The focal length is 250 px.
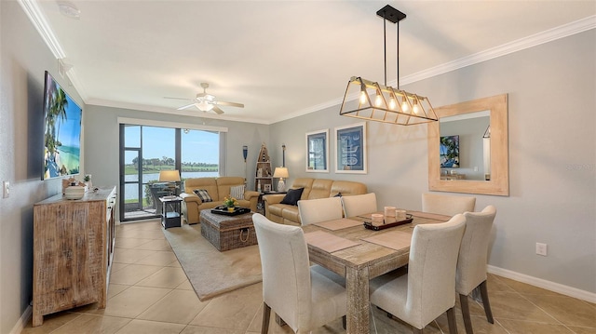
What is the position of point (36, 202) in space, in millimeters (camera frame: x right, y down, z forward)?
(-2312, 313, 2223)

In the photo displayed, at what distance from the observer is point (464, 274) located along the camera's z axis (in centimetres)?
175

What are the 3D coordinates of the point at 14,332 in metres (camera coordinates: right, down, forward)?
(-2.04, 1.19, 1.80)

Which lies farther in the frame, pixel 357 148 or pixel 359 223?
pixel 357 148

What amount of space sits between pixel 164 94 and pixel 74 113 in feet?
5.66

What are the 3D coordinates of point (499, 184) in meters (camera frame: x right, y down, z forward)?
(2.23, 0.20, 2.77)

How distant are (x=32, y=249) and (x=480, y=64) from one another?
4878mm

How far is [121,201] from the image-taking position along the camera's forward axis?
5375mm

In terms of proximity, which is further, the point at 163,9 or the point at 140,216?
the point at 140,216

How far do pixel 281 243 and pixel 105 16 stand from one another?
2478mm

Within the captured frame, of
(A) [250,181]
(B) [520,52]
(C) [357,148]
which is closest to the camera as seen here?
(B) [520,52]

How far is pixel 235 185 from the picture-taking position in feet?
20.2

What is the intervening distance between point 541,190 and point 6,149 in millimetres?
4521

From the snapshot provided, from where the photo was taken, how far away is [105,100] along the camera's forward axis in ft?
16.4

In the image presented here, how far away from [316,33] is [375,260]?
211 centimetres

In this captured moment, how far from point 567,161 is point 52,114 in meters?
4.77

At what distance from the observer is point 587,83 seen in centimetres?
228

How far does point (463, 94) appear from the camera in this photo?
310cm

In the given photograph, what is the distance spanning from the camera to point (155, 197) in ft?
19.1

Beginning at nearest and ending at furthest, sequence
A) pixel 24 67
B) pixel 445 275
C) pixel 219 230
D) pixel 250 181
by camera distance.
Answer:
1. pixel 445 275
2. pixel 24 67
3. pixel 219 230
4. pixel 250 181

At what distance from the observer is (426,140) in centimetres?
344

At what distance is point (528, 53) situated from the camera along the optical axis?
2.62 meters

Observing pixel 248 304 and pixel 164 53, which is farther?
pixel 164 53
